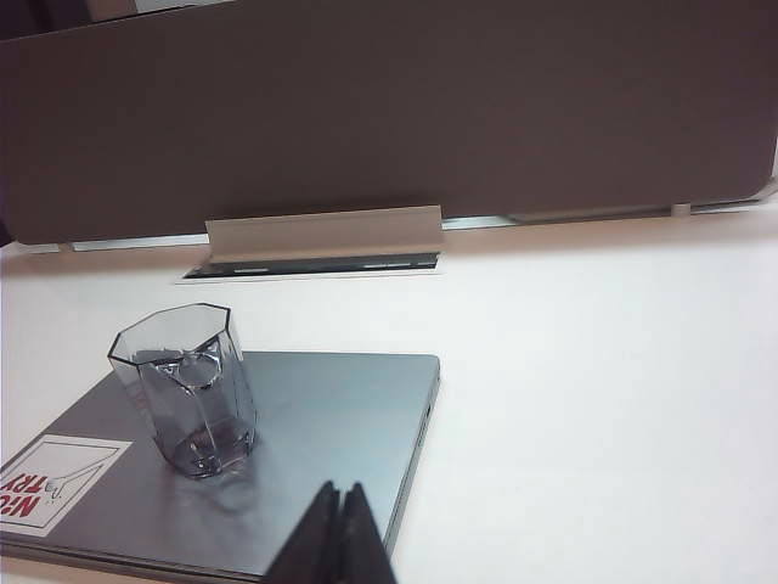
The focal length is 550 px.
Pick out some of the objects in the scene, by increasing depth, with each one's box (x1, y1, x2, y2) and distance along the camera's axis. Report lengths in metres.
clear drinking glass: [108, 303, 258, 477], 0.344 m
gray laptop: [1, 352, 439, 582], 0.431 m
dark brown divider panel: [0, 0, 778, 243], 0.805 m

